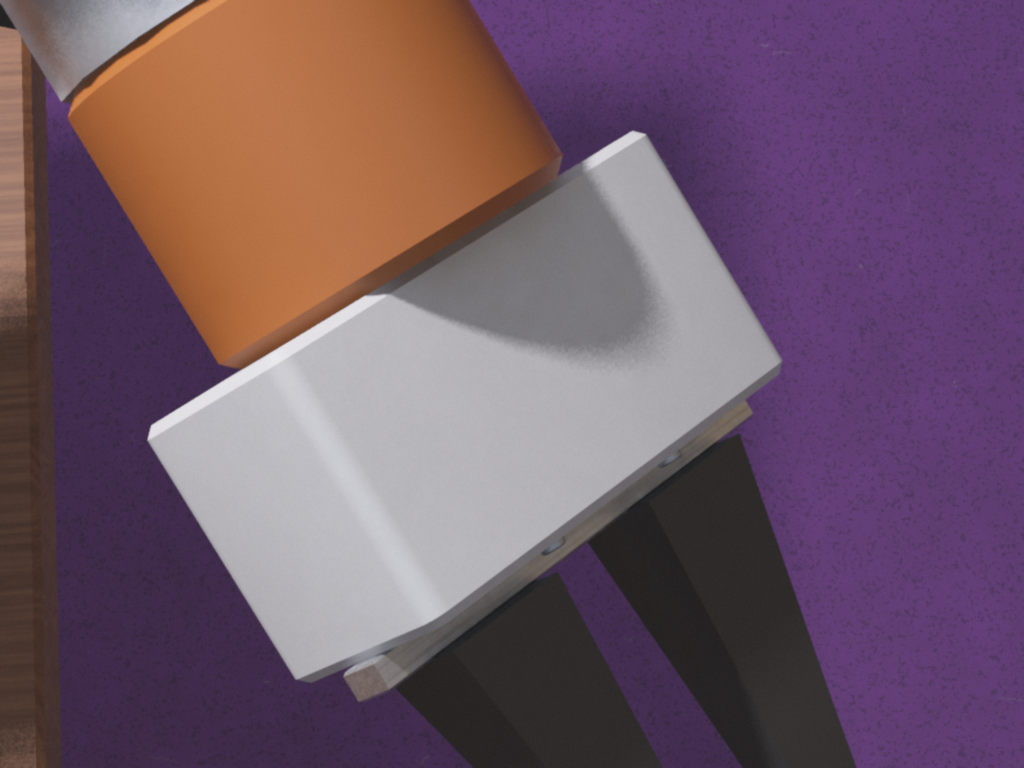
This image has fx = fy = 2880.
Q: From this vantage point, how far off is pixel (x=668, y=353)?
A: About 52.0 cm.
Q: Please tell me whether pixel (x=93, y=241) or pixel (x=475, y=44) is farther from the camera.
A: Pixel (x=93, y=241).
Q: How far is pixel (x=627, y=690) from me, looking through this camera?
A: About 129.3 cm.
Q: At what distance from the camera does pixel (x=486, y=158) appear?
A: About 49.1 cm.
